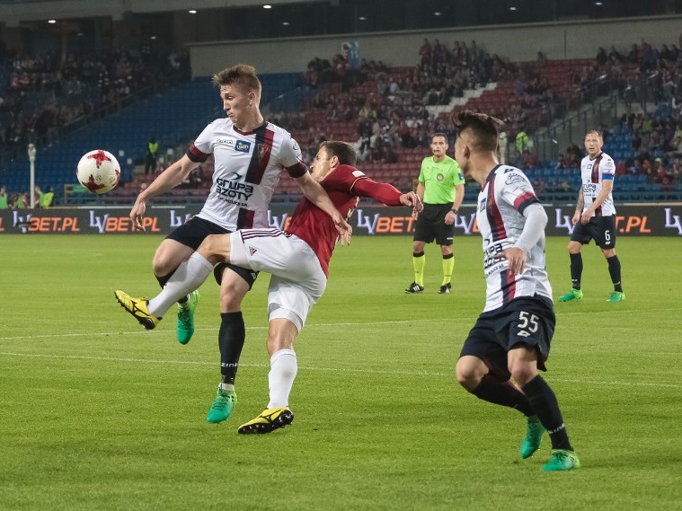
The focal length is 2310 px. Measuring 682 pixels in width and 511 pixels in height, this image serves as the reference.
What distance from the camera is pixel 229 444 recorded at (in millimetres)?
13174

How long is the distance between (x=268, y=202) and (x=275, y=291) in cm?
185

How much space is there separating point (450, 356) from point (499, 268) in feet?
28.5

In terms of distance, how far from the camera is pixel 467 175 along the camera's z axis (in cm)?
1266

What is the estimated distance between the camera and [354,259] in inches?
1917

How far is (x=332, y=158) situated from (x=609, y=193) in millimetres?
17599

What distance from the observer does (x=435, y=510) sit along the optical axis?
10091 millimetres

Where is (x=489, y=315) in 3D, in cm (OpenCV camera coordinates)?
(78, 32, 1217)

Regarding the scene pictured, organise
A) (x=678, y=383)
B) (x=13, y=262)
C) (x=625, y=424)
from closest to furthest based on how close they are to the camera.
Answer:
1. (x=625, y=424)
2. (x=678, y=383)
3. (x=13, y=262)

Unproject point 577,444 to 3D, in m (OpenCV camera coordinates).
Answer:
(1.33, 1.07, 13.00)

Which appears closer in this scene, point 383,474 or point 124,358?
point 383,474

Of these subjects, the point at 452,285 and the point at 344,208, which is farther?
the point at 452,285

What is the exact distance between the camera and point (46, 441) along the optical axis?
13.3 meters

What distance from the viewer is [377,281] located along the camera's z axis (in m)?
38.1

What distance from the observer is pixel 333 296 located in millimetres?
32968

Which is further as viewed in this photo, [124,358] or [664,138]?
[664,138]

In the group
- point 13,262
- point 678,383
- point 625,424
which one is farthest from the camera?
point 13,262

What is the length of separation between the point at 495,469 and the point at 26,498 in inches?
100.0

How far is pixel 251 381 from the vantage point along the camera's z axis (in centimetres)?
1802

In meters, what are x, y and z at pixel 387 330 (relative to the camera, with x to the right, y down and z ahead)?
(0.50, 0.80, 24.94)

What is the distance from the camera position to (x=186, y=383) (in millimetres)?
17744

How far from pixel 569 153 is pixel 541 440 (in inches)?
2532

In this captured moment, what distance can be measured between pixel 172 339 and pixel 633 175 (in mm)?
51791
